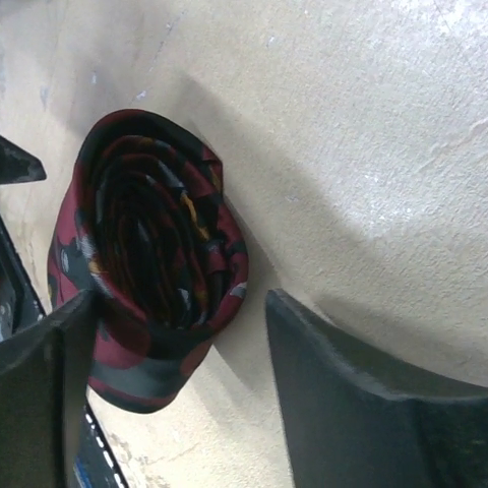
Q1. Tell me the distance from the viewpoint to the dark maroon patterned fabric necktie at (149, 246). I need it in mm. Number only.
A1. 177

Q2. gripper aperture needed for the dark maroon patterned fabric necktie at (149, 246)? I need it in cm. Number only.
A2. 7.4

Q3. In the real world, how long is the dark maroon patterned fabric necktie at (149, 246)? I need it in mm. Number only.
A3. 110

